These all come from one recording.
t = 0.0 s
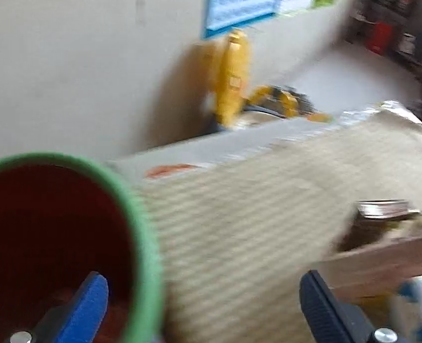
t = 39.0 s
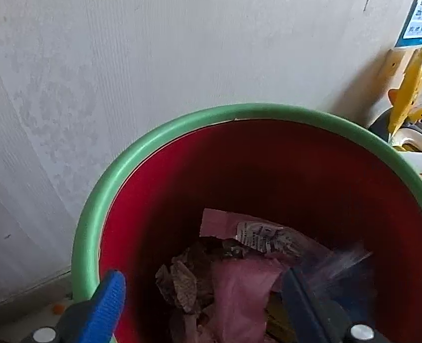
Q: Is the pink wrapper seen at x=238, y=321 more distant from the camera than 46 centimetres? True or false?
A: False
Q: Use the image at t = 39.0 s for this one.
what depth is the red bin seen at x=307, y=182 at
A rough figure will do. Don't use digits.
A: Twenty-six centimetres
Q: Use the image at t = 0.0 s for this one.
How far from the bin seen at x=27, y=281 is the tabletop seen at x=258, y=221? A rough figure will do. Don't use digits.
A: Twenty-six centimetres
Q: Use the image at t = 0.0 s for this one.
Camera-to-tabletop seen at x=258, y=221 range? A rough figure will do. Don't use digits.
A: Twenty-eight centimetres
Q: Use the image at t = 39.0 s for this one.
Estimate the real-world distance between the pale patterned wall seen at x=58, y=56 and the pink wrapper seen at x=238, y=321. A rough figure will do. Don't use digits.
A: Twenty-seven centimetres
